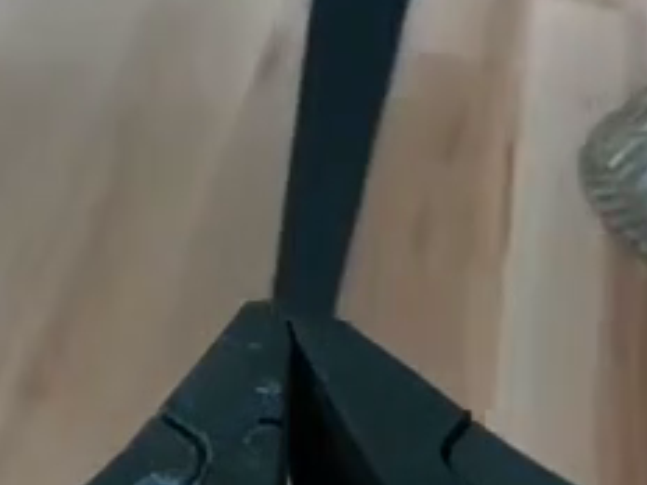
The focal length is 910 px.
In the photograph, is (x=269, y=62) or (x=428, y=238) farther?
(x=269, y=62)

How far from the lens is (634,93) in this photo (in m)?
0.328

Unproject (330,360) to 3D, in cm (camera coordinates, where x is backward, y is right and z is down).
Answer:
(-8.8, 0.0, 1.1)

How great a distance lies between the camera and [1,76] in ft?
0.944

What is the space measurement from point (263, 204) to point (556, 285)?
8.7cm

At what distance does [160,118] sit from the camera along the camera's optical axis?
287mm

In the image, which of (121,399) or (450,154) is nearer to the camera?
(121,399)

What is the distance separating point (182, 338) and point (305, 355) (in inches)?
6.00

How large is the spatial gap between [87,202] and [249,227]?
48 mm

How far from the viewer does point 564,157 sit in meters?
0.303

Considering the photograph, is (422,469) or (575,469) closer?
(422,469)

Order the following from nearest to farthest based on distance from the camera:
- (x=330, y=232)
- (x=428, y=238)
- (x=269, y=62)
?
1. (x=330, y=232)
2. (x=428, y=238)
3. (x=269, y=62)

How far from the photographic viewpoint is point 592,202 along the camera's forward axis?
0.292m

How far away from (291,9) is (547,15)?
0.097 metres

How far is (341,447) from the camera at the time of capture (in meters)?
0.077

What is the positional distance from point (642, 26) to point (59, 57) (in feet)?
0.710

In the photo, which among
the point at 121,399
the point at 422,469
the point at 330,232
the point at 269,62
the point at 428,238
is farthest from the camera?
the point at 269,62

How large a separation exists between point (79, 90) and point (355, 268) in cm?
11.0

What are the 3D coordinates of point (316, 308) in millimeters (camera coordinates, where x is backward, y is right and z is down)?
(-214, -2, 15)

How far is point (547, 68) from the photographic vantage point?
0.330m

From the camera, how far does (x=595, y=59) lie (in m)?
0.338

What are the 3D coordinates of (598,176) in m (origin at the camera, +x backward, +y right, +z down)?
(-0.292, 0.084, -0.021)

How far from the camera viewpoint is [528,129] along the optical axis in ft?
1.014
